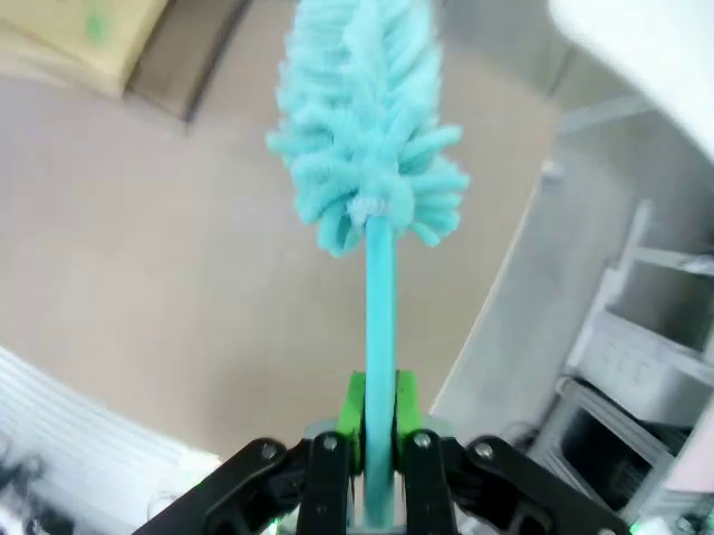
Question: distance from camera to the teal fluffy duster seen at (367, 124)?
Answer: about 126mm

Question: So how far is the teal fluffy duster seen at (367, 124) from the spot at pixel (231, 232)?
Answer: about 344mm

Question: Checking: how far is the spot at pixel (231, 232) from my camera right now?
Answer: about 442mm

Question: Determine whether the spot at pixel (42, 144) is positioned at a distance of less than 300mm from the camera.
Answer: no

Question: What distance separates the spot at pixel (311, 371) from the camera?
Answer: about 469mm

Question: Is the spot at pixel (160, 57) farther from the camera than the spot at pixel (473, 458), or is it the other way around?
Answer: the spot at pixel (160, 57)

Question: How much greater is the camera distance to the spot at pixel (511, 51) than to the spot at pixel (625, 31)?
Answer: about 730mm

